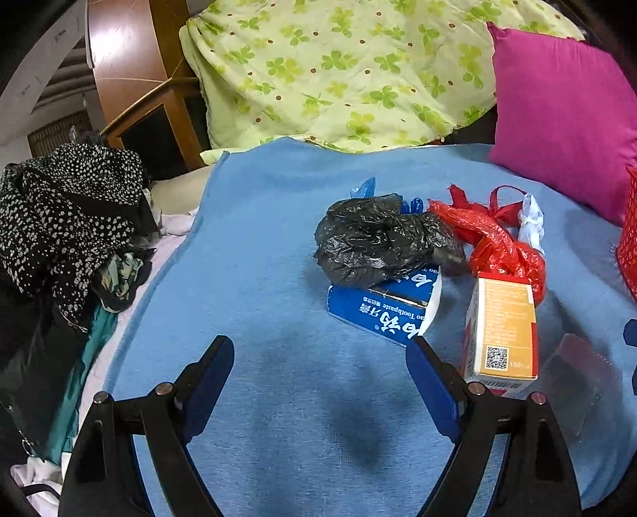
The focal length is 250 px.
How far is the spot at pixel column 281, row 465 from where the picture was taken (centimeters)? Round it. About 13 centimeters.
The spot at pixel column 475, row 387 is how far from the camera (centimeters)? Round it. About 7 centimeters.
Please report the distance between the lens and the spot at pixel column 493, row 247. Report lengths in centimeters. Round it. About 15 centimeters.
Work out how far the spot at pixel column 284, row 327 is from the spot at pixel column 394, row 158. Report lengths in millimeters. About 471 millimeters.
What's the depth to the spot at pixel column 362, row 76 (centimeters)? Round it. About 67 centimeters.
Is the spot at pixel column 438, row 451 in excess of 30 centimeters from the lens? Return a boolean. False
